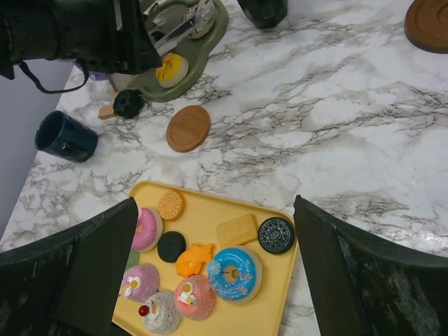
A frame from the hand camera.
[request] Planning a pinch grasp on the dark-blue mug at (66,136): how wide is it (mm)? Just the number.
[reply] 80
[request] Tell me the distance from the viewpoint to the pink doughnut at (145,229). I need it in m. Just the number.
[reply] 0.42
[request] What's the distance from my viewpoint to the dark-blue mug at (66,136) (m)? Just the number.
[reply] 0.53
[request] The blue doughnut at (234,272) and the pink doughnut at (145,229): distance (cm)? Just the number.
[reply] 16
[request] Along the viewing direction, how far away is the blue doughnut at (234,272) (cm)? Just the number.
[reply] 34
